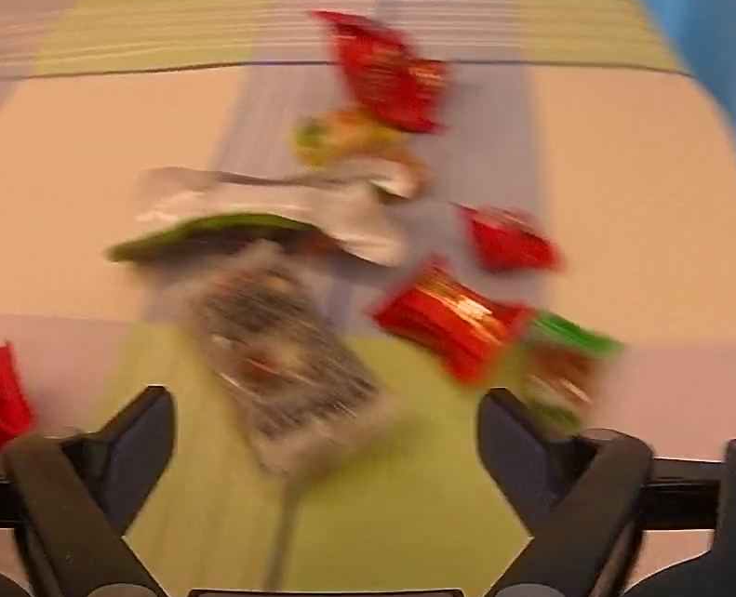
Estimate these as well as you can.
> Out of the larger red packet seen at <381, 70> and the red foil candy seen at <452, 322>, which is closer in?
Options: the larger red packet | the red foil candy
the red foil candy
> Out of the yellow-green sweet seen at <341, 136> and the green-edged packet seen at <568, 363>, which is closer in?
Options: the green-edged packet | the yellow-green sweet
the green-edged packet
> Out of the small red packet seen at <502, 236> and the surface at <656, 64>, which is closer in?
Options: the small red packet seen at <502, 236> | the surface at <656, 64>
the small red packet seen at <502, 236>
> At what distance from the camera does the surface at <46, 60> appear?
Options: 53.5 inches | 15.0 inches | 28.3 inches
15.0 inches
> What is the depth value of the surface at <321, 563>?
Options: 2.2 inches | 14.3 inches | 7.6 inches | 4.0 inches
7.6 inches
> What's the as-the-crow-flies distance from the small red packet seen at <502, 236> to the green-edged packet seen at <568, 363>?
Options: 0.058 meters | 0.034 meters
0.058 meters
